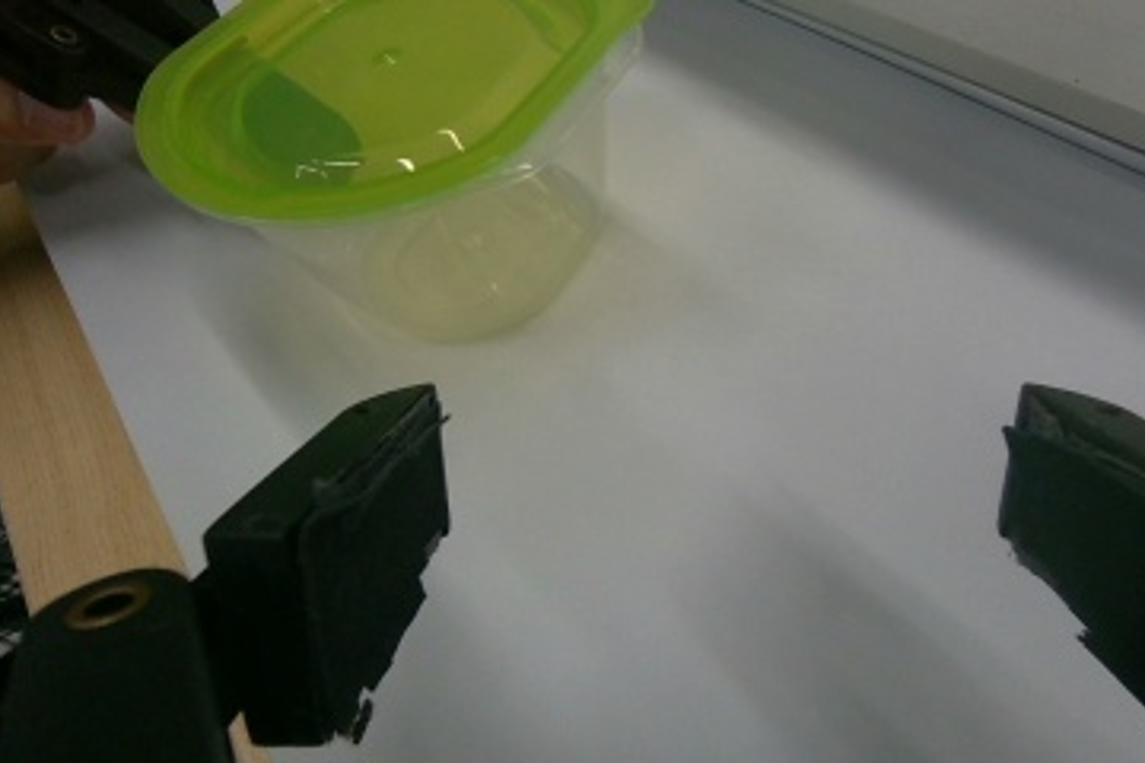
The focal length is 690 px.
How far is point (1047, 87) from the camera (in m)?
0.187
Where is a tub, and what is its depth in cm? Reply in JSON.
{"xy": [386, 109], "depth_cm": 15.2}
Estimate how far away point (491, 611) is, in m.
0.147
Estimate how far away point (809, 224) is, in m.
0.192
